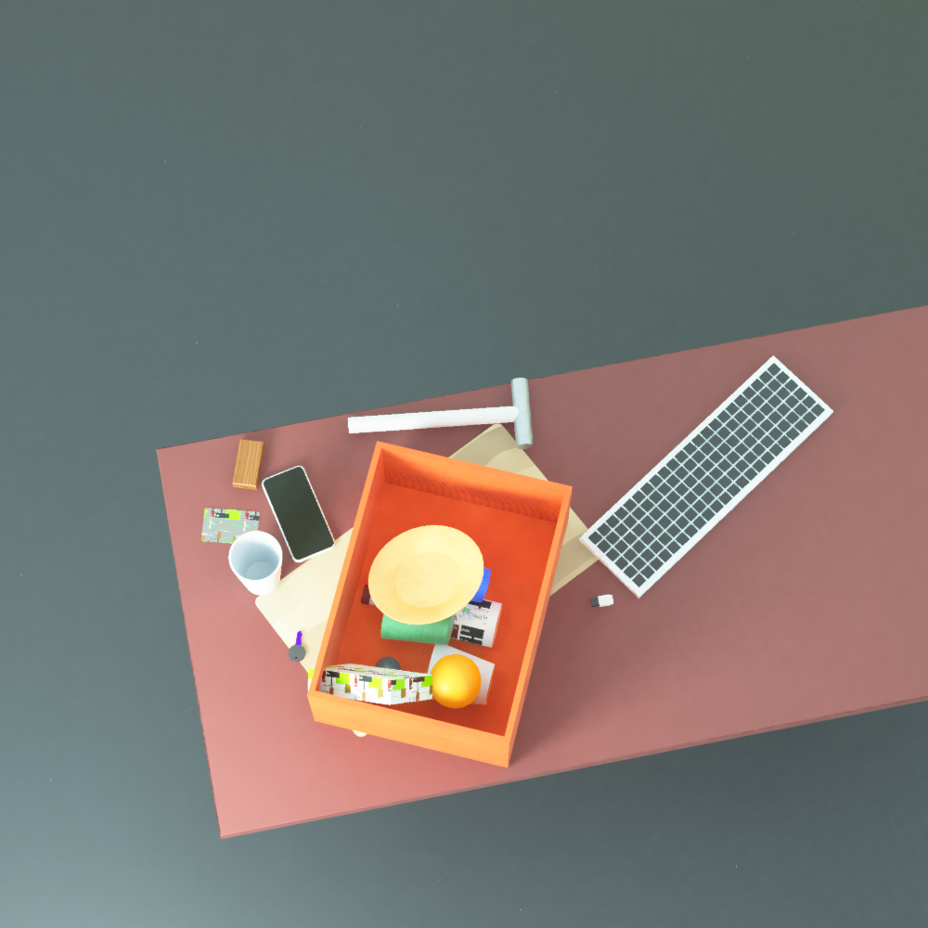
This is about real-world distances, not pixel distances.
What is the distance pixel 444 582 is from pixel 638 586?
1.064 ft

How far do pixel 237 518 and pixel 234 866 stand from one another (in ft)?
2.729

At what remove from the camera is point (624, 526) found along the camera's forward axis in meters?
3.664

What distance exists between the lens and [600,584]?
11.984 feet

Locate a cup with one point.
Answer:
(257,561)

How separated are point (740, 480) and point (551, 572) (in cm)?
38.3

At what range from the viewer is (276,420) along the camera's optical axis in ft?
14.751

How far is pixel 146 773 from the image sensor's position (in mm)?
4281

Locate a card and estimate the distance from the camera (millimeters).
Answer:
(227, 524), 3686 millimeters

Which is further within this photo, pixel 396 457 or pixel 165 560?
pixel 165 560

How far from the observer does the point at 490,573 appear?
355.8cm

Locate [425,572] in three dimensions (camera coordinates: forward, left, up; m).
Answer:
(3.522, 0.057, -0.160)

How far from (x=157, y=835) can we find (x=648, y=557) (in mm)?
1149

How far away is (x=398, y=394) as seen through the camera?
451.1 cm

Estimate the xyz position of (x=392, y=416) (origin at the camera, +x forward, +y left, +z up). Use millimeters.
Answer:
(3717, 113, 75)

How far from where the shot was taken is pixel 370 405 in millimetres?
4505

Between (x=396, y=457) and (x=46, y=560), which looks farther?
(x=46, y=560)

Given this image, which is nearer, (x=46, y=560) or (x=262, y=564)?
(x=262, y=564)

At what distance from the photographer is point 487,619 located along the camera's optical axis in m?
3.561
